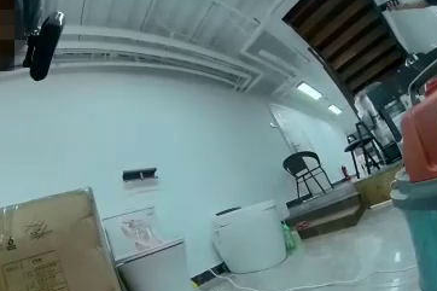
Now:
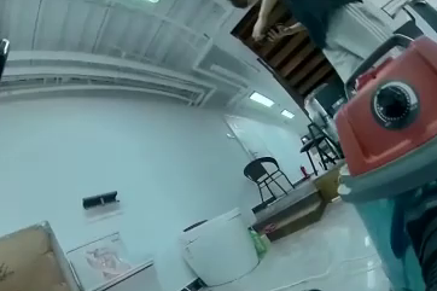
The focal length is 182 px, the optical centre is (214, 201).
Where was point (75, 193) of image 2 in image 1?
[116, 165]
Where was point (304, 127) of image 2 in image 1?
[352, 125]
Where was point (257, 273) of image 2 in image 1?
[283, 268]
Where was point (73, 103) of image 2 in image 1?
[120, 79]
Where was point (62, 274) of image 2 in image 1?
[98, 239]
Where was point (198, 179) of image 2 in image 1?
[236, 165]
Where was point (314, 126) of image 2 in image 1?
[362, 125]
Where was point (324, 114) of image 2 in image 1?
[374, 113]
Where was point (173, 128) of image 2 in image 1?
[216, 112]
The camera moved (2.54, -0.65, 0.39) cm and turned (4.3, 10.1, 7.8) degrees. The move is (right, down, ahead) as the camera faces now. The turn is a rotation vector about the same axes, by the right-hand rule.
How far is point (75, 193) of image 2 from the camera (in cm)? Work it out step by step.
Same point in image 1: (116, 165)
Lens distortion: too large to triangulate
Depth ≈ 130.0 cm
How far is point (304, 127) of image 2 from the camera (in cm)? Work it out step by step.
Same point in image 1: (352, 125)
Lens distortion: too large to triangulate
Depth ≈ 657.2 cm
